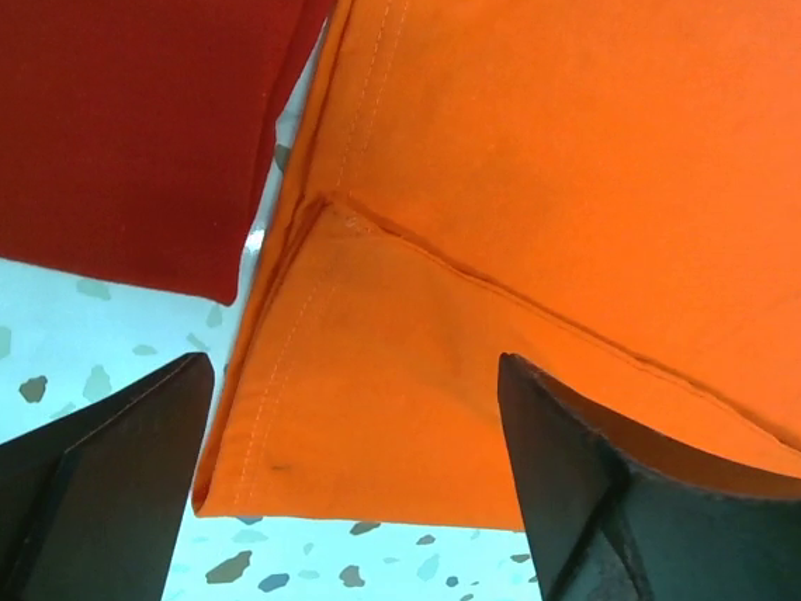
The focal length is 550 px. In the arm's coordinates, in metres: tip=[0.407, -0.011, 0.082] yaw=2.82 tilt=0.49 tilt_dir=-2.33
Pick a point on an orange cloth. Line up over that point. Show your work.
Orange cloth: pixel (557, 163)
Spot straight below the gripper: (320, 270)
Error right in the image ≈ 0.094 m
Error up in the image ≈ 0.038 m
Image right, in the arm's axes = (cos(yaw), sin(yaw)) = (cos(2.82), sin(2.82)) = (-0.949, 0.316)
Image up, in the arm's axes = (-sin(yaw), cos(yaw)) = (-0.316, -0.949)
Move = error right × image right + error up × image up = 0.094 × (-0.949, 0.316) + 0.038 × (-0.316, -0.949) = (-0.101, -0.006) m
Target = tip + move = (0.407, -0.011) + (-0.101, -0.006) = (0.306, -0.017) m
Length of the move = √((-0.101)² + (-0.006)²) = 0.101 m
Lined up before moving (within 0.02 m)? 0.101 ≥ 0.02, so no
